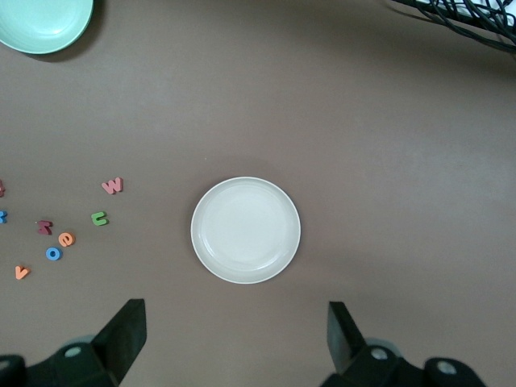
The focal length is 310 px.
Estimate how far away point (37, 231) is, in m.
0.58
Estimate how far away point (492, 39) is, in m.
0.56
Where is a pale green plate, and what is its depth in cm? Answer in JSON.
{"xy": [45, 20], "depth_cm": 53.9}
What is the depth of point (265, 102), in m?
0.57
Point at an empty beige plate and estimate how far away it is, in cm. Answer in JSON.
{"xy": [245, 230], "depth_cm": 58.5}
